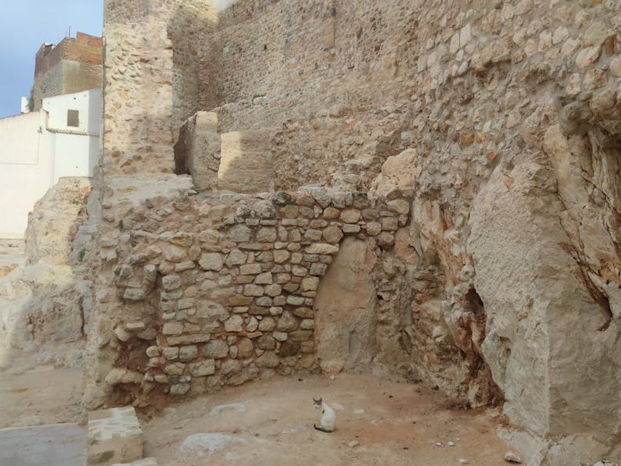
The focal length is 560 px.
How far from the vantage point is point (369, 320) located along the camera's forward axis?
17.7 ft

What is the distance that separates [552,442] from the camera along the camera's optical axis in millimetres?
3055

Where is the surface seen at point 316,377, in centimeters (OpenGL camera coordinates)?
(6, -135, -529)

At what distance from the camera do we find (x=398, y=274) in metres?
5.36

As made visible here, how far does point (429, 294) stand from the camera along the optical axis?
497 centimetres

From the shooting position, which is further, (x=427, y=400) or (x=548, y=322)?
(x=427, y=400)

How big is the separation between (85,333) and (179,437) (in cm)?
656

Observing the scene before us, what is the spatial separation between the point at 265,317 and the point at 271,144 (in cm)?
572

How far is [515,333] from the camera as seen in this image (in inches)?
133

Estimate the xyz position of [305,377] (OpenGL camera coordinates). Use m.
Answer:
(-0.04, -1.35, -5.29)

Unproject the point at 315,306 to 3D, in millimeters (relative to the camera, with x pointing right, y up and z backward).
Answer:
(50, -698, -5399)

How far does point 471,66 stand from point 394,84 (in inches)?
231

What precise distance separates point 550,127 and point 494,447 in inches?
75.8

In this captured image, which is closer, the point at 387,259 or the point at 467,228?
the point at 467,228

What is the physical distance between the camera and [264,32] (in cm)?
1656

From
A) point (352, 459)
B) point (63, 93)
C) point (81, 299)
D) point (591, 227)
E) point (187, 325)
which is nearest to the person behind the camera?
point (591, 227)

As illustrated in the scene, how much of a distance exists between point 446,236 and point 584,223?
1.51 meters

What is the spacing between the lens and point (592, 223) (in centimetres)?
286

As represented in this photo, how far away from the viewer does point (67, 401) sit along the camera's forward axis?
22.5 feet

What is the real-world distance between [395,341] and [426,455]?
198 centimetres

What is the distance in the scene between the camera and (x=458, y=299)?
4.19 meters

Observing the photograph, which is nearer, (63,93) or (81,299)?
(81,299)

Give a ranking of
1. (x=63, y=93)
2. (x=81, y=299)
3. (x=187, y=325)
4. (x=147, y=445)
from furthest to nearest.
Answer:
1. (x=63, y=93)
2. (x=81, y=299)
3. (x=187, y=325)
4. (x=147, y=445)
